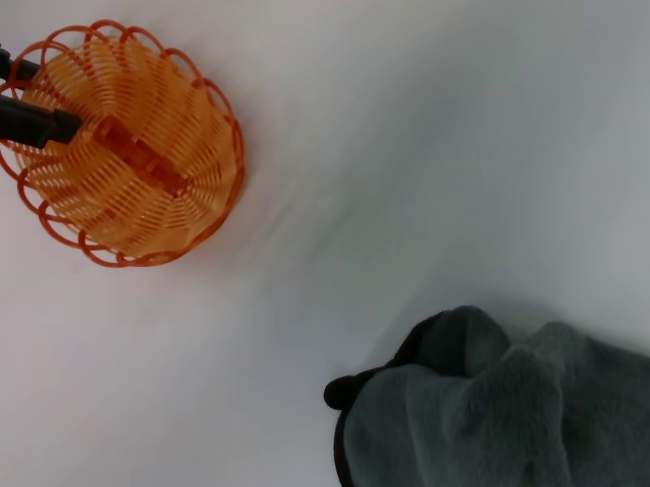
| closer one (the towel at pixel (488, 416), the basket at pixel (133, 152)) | the towel |
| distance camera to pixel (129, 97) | 11.5 in |
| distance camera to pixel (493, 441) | 7.6 in |
